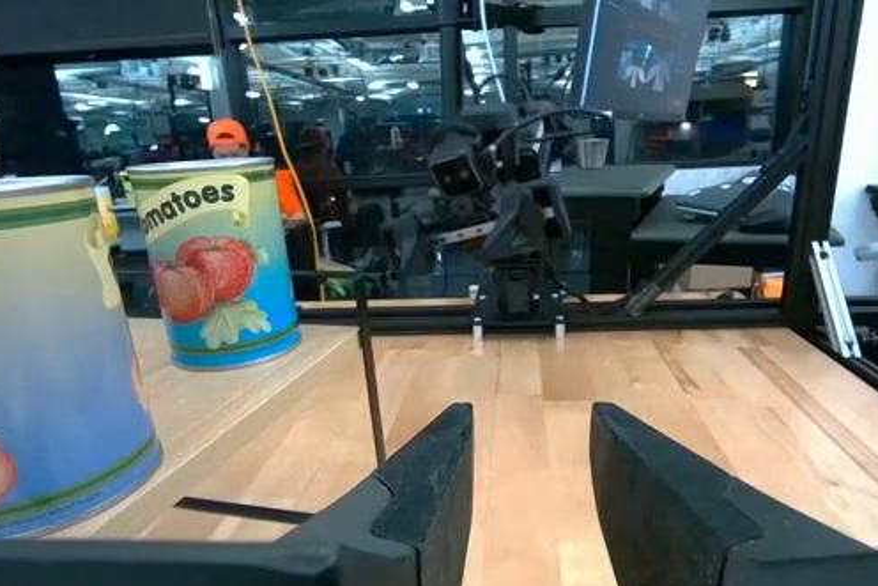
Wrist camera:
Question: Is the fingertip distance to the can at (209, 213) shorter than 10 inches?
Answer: Yes

